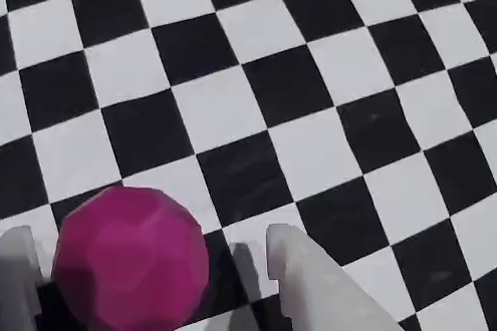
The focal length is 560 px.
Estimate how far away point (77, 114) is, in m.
0.14
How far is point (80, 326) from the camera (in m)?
0.13
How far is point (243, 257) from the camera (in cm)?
13.4
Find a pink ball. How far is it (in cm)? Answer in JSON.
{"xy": [131, 266], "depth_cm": 10.1}
